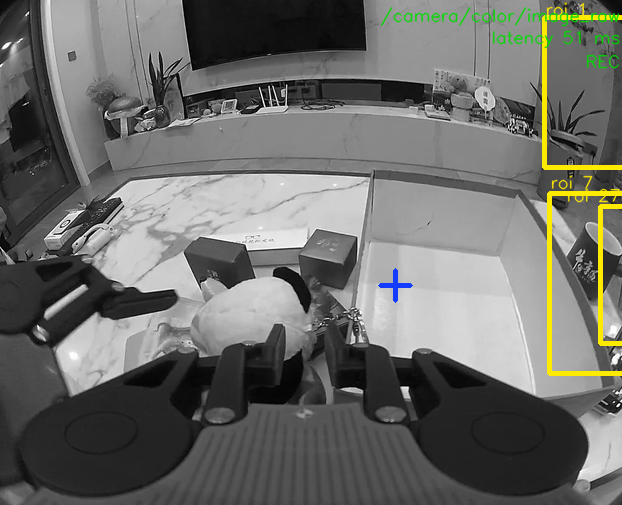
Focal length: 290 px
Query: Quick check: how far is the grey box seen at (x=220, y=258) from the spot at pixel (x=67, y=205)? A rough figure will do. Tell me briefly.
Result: approx 97 in
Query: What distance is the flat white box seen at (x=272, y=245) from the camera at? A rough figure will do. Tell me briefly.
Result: Roughly 15 in.
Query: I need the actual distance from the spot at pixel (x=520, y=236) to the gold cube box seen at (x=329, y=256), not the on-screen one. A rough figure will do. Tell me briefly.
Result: approx 10 in
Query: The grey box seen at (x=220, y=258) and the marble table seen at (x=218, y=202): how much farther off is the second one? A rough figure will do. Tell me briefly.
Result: Approximately 10 in.
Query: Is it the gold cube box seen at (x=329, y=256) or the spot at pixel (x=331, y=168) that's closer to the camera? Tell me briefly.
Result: Closer: the gold cube box seen at (x=329, y=256)
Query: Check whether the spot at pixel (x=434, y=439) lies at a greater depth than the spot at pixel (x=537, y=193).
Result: no
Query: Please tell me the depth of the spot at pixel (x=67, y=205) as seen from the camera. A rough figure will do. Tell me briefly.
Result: 71 in or so.
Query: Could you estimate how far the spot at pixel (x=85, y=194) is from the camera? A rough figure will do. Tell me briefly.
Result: 74 in, roughly.
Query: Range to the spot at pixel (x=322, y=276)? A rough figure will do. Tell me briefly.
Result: The depth is 14 in.
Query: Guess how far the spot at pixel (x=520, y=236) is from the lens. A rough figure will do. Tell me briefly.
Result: 12 in from the camera.
